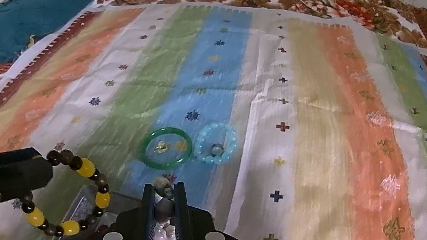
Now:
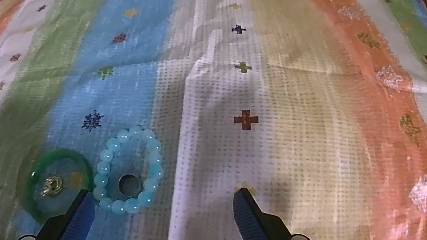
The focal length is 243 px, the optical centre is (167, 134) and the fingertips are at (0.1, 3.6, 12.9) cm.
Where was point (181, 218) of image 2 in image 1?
[245, 170]
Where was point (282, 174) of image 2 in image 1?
[299, 156]
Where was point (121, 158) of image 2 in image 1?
[211, 136]
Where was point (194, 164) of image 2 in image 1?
[253, 145]
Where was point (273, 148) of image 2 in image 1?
[296, 143]
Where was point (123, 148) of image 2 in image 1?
[213, 131]
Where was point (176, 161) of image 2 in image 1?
[243, 142]
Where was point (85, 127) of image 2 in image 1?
[187, 118]
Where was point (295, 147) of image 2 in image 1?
[307, 144]
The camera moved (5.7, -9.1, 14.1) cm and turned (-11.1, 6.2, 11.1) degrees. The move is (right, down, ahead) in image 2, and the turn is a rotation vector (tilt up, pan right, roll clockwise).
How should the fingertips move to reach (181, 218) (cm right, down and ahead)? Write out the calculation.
In image 1: (245, 170)
Lens distortion: small
With the camera's turn undone = (245, 170) rotated by (11.1, -6.2, -11.1) degrees = (217, 110)
Shift in y = 110 − 218 = -108 px
Pixels from centre = 110 − 134 = -24 px
Depth = (focal length × move down − pixels from centre × move ahead) / shift = (243 × (-9.1) − (-24) × 14.1) / (-108) = (-2211.3 − (-338.4)) / (-108) = -1872.9 / (-108) = 17.3 cm
Right of the camera ≈ 1.1 cm
Down from the camera ≈ 6.2 cm
Offset = (right, down, depth) − fingertips = (1.1, 6.2, 17.3) − (0.1, 3.6, 12.9) = (1.0, 2.6, 4.4) cm
Between the fingers? no
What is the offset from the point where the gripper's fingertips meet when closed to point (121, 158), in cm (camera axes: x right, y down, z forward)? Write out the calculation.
In image 1: (211, 136)
Lens distortion: small
With the camera's turn undone = (211, 136) rotated by (11.1, -6.2, -11.1) degrees = (180, 83)
Shift in y = 83 − 158 = -75 px
Pixels from centre = 83 − 134 = -51 px
Depth = (focal length × move down − pixels from centre × move ahead) / shift = (243 × (-9.1) − (-51) × 14.1) / (-75) = (-2211.3 − (-719.1)) / (-75) = -1492.2 / (-75) = 19.9 cm
Right of the camera = (x − centre x) × depth / focal length = (121 − 167) × 19.9 / 243 = -3.8 cm
Down from the camera = (y − centre y) × depth / focal length = (158 − 134) × 19.9 / 243 = 2.0 cm
Offset = (right, down, depth) − fingertips = (-3.8, 2.0, 19.9) − (0.1, 3.6, 12.9) = (-3.9, -1.6, 7.0) cm
Between the fingers? no
